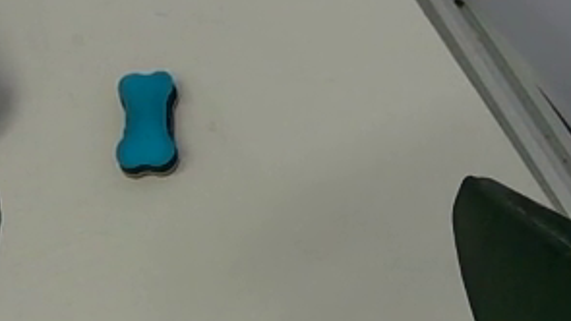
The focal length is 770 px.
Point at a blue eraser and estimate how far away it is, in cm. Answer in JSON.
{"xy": [148, 95], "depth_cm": 51.4}
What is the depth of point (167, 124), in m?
0.508
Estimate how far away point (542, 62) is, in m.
0.523
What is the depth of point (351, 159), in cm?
50.1
